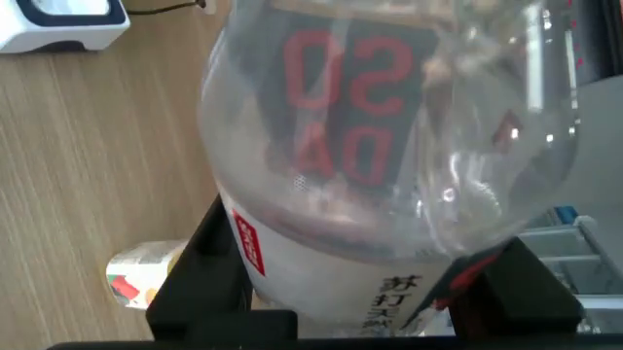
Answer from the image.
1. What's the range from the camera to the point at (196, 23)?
51.8 centimetres
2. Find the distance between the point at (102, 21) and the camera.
33.3 centimetres
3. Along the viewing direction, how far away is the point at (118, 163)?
37.3 centimetres
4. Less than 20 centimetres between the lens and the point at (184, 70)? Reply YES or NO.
NO
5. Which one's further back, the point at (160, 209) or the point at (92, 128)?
The point at (160, 209)
